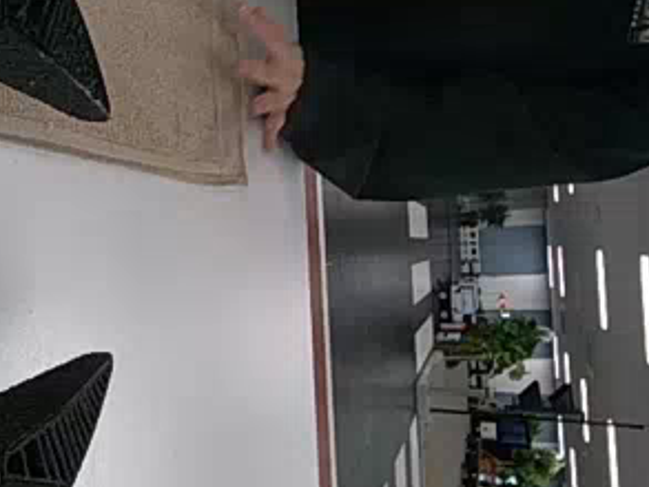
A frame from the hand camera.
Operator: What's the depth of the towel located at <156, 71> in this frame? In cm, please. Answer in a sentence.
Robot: The photo places the towel located at <156, 71> at a depth of 35.4 centimetres.
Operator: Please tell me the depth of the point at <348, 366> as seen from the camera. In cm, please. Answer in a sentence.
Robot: In camera coordinates, the point at <348, 366> has a depth of 353.8 centimetres.
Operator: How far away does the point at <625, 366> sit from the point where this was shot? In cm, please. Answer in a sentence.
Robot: The point at <625, 366> is at a depth of 670.4 centimetres.
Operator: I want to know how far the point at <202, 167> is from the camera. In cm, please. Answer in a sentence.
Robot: The distance from the camera to the point at <202, 167> comes out to 40.8 centimetres.
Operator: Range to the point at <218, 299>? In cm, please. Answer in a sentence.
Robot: Along the camera's viewing axis, the point at <218, 299> is 43.3 centimetres out.
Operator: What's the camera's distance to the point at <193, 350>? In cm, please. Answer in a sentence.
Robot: By my estimate, the point at <193, 350> is 39.4 centimetres from the camera.
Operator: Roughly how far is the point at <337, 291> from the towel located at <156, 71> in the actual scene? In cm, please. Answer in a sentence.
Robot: The towel located at <156, 71> lies at a distance from the point at <337, 291> of about 312.5 centimetres.
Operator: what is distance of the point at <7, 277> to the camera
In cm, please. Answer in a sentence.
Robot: The estimated depth of the point at <7, 277> from the camera is 24.1 centimetres.
